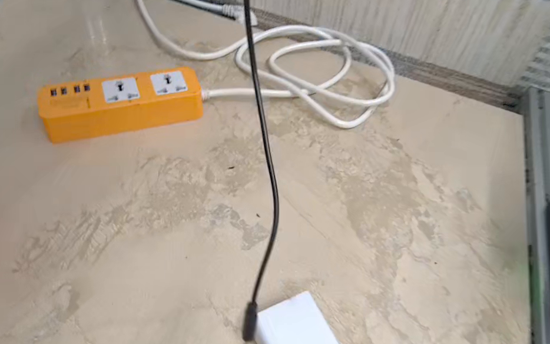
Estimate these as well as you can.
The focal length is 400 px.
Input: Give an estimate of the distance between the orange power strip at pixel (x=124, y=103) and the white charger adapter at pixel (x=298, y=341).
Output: About 11.3 inches.
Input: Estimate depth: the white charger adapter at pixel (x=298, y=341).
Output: About 10.5 inches.
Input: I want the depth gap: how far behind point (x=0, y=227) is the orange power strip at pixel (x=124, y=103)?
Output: About 3.1 inches.
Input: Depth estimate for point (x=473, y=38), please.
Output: About 22.2 inches.
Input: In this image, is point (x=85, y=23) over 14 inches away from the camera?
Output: Yes.
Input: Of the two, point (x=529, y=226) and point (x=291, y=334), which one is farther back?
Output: Point (x=529, y=226).
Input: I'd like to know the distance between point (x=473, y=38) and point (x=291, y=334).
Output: About 18.9 inches.
